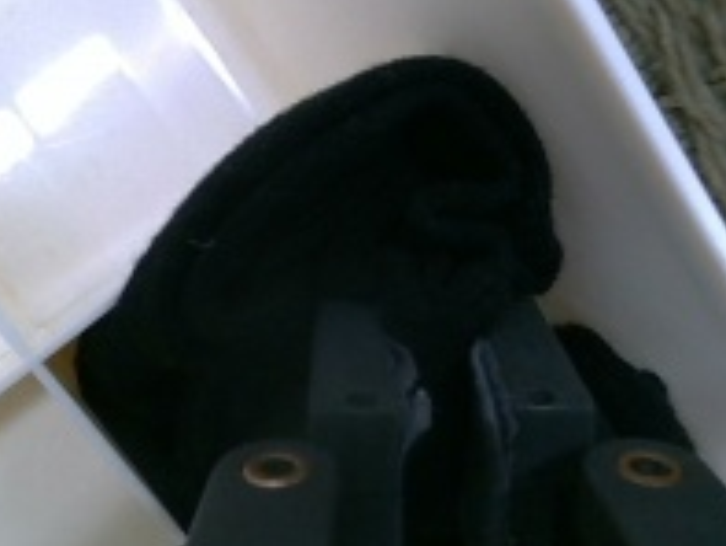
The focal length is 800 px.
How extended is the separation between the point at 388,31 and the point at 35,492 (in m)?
0.089

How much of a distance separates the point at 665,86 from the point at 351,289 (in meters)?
0.104

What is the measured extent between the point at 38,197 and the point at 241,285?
5.6 cm

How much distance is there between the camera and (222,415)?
8.7cm

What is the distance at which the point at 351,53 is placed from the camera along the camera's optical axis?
11.0 centimetres

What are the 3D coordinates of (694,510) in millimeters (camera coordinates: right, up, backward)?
(27, -19, -64)

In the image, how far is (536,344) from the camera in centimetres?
8.4

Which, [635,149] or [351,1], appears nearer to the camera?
[635,149]

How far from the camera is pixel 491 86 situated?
0.245ft

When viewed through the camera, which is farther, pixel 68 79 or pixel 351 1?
pixel 68 79

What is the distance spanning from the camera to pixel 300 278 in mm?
86

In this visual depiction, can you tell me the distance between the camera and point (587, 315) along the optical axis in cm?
8.5

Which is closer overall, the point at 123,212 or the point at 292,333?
the point at 292,333

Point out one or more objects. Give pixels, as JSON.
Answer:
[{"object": "black sock", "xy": [337, 197]}]

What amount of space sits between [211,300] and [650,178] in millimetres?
46

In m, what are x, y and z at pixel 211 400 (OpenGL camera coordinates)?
(-0.017, -0.014, -0.087)

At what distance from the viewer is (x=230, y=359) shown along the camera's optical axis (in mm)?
86

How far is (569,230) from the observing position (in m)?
0.080
